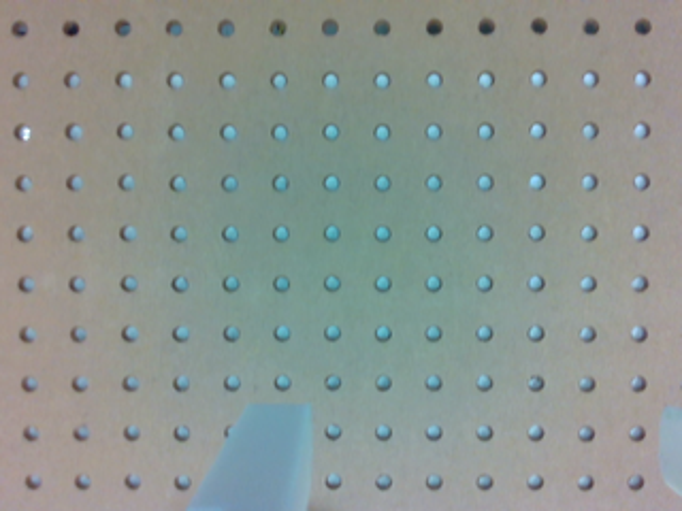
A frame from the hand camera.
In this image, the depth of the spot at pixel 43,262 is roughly 0.323 metres.
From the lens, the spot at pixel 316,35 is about 0.317 metres away.
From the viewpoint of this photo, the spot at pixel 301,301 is 0.322 metres away.
